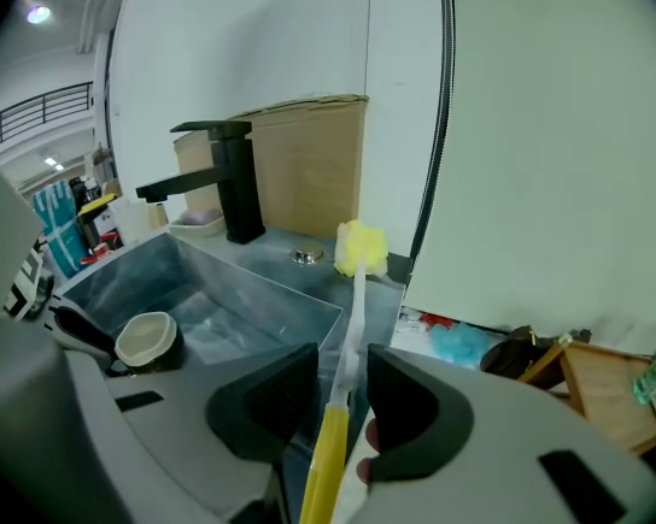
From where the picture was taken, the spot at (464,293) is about 45.3 centimetres away.
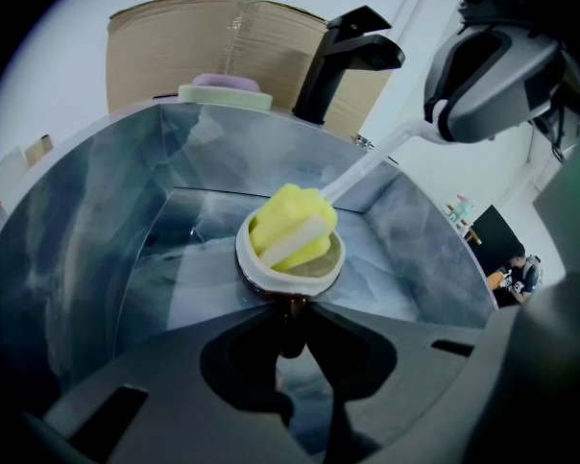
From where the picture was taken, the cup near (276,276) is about 10.2 centimetres away.
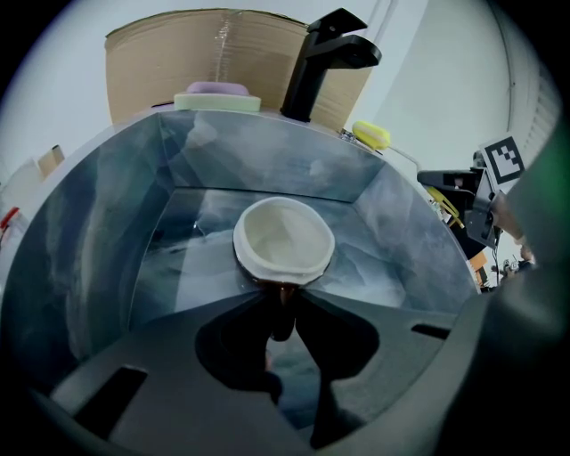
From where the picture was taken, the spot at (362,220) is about 29.4 centimetres away.
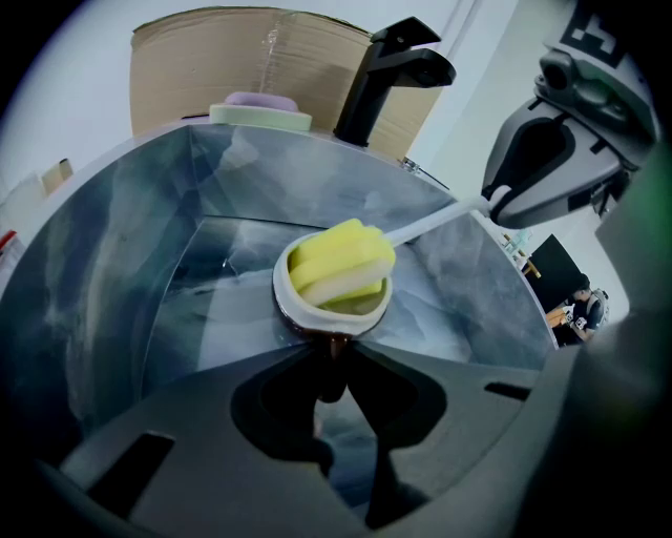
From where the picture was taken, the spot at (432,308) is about 22.5 centimetres away.
